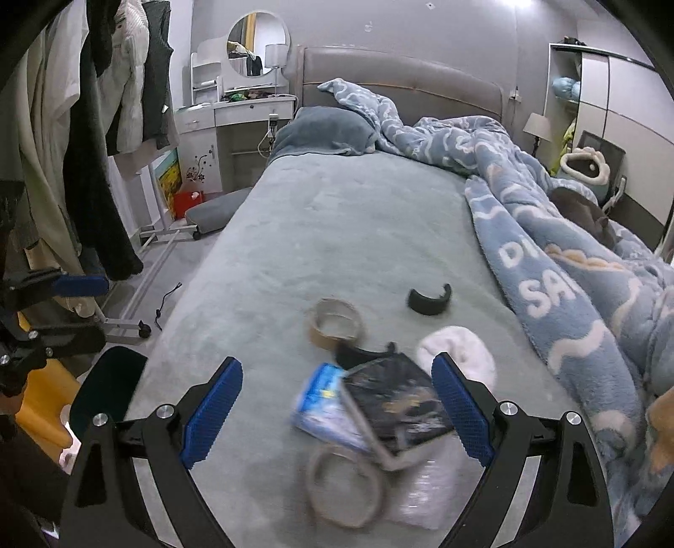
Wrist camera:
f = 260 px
Does pixel (378, 179) sit beyond the 1000 mm mark from the camera?

No.

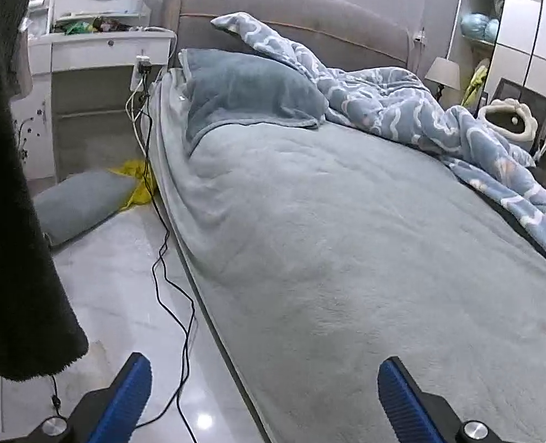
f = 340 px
Does pixel (344, 65) sit beyond the 4200 mm mark from the camera?

No.

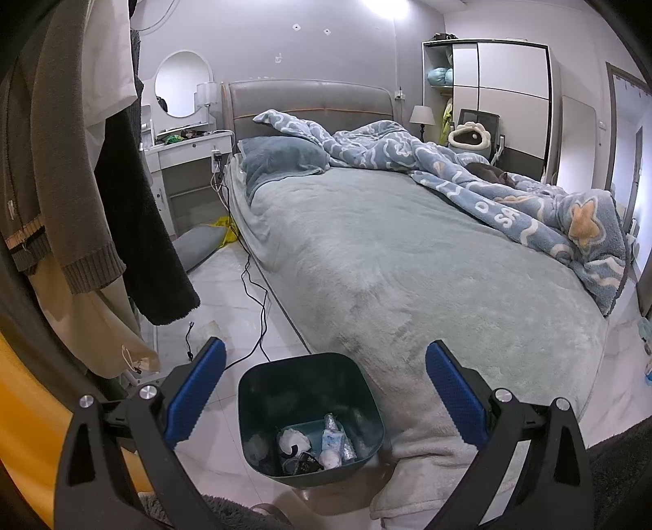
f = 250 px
Does pixel (300, 368) sit beyond the 310 mm mark from the camera?

Yes.

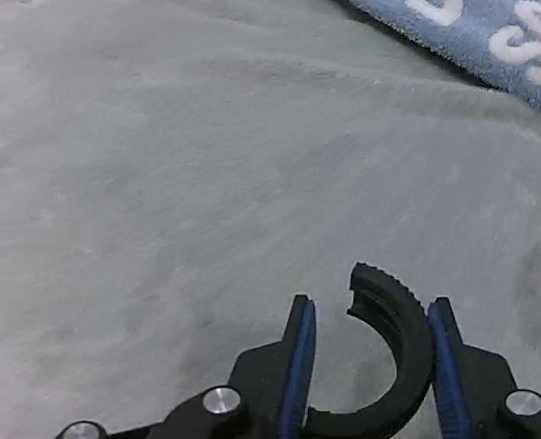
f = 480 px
Does pixel (69, 110) sit beyond the 500 mm mark from the camera?

No.

